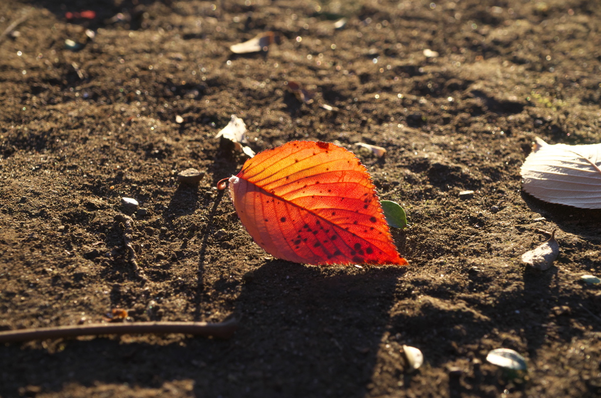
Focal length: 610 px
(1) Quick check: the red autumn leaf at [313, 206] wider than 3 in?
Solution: No
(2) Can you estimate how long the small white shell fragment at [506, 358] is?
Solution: About 0.5 in
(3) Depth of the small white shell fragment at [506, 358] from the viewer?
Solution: About 8.0 in
